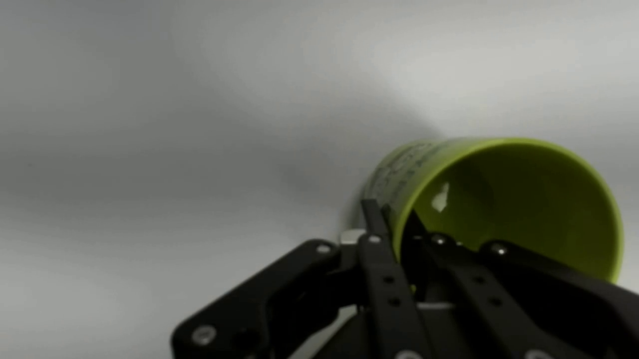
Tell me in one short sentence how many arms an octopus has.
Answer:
An octopus has eight arms.
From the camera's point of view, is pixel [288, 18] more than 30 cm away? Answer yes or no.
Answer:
no
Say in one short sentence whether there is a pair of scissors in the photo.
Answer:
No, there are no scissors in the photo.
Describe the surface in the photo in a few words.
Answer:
A plain, pale grey surface
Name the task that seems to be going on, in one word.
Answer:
Grasping
